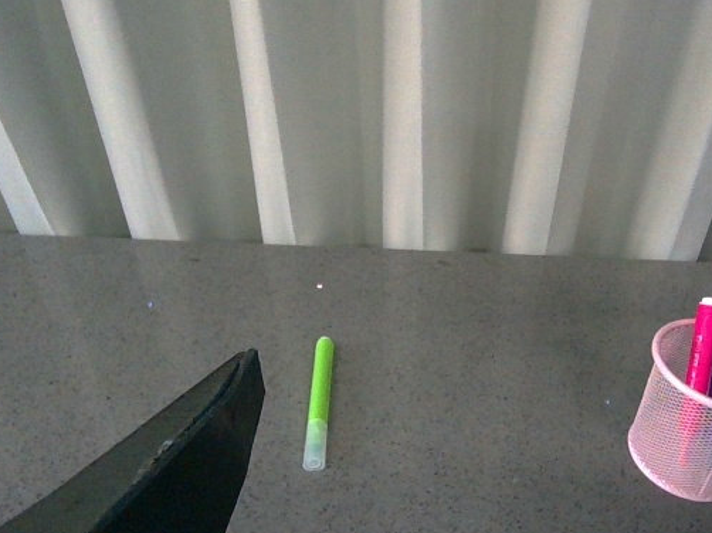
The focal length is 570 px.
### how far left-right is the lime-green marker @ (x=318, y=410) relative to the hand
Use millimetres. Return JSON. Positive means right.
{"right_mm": -99}

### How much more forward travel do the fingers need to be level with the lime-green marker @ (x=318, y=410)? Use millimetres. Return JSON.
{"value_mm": 246}

